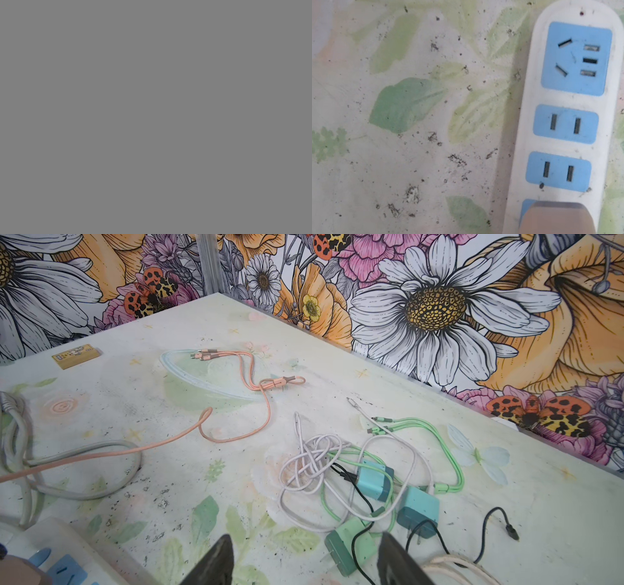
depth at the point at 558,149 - 143 millimeters
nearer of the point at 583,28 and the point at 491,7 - the point at 583,28
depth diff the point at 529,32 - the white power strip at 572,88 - 42 millimeters
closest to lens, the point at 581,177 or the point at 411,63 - the point at 581,177
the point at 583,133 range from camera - 139 millimeters
